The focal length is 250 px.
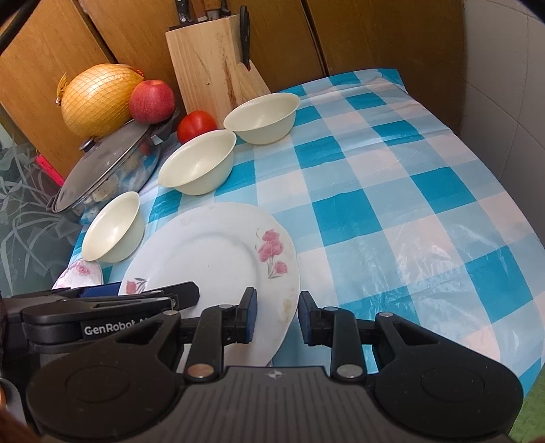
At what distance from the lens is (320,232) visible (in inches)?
9.10

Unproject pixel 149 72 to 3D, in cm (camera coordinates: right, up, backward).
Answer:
(-24.8, 32.8, -38.1)

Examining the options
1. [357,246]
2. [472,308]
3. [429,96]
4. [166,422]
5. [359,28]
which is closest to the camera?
[166,422]

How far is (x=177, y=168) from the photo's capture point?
0.335m

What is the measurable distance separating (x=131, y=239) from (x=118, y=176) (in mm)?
123

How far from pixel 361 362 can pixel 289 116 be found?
0.312 m

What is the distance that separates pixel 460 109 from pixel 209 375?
76.5cm

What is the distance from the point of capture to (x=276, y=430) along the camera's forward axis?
0.127 feet

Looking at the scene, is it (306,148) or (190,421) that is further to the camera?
(306,148)

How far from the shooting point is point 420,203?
0.701 ft

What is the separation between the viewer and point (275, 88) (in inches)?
17.92

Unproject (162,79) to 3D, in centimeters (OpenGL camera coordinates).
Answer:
(-22.4, 31.5, -40.0)

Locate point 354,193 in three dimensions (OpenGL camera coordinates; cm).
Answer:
(8.1, 4.5, -24.7)

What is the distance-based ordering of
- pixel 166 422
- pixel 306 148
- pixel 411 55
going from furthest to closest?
1. pixel 411 55
2. pixel 306 148
3. pixel 166 422

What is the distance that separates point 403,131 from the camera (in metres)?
0.283

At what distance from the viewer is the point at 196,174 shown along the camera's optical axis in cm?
34.9

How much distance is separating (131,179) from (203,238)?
245 millimetres

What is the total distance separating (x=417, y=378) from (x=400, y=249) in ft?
0.540

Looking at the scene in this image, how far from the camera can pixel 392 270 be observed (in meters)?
0.187

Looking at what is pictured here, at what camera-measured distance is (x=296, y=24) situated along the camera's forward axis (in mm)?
349

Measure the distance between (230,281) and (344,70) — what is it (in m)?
0.479

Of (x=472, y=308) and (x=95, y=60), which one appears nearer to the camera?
(x=472, y=308)

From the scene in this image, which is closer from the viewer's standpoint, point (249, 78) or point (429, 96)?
point (249, 78)
